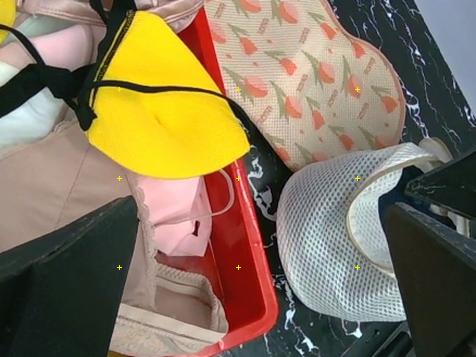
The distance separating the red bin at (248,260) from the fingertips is 23.7 centimetres.
